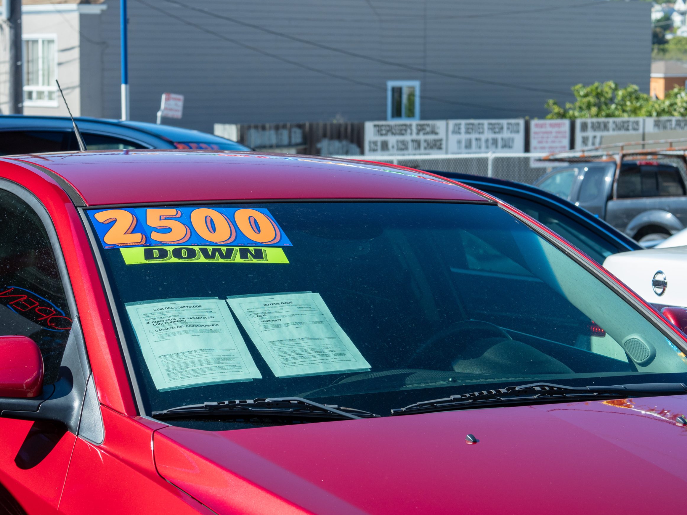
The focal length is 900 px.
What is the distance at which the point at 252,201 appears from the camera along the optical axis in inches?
102

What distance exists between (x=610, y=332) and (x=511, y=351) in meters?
0.38

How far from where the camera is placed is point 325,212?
8.78ft

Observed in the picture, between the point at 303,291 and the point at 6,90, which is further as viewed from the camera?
the point at 6,90

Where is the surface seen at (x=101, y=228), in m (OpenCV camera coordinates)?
(-0.63, -0.08, 2.36)

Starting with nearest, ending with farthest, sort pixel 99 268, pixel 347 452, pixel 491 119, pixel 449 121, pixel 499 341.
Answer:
pixel 347 452 → pixel 99 268 → pixel 499 341 → pixel 449 121 → pixel 491 119

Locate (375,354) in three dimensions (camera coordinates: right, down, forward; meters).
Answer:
(0.08, 0.25, 2.36)

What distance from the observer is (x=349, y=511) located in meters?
1.63

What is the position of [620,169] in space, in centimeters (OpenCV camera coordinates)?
(436, -138, 1420)

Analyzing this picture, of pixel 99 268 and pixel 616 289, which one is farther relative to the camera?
pixel 616 289

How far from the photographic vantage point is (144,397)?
2.01 metres

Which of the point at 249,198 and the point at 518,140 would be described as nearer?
the point at 249,198

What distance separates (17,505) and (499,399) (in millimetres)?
1161

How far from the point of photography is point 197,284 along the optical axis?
7.68 ft

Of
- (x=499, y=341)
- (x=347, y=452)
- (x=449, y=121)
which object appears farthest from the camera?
(x=449, y=121)

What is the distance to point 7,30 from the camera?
82.5ft

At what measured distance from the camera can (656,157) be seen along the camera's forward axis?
1624cm

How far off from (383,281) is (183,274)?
1.96 feet

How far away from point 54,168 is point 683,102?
2988 centimetres

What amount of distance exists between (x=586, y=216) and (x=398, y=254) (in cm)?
330

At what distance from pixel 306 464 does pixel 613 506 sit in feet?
1.93

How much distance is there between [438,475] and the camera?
177 cm

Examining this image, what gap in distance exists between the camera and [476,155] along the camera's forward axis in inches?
833
